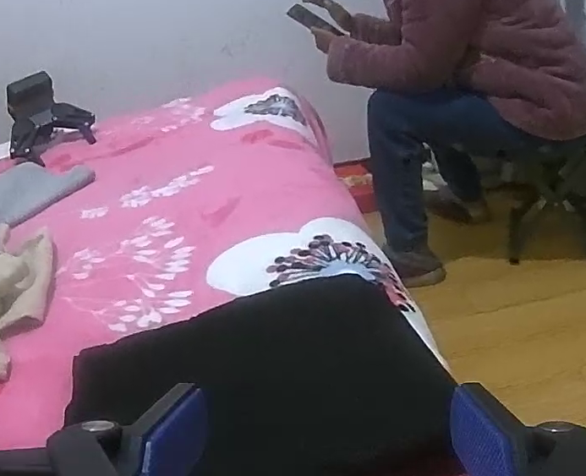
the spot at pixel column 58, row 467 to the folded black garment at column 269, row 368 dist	30.8 cm
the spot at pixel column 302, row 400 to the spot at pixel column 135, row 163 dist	62.2 cm
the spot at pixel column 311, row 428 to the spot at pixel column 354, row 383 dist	4.4 cm
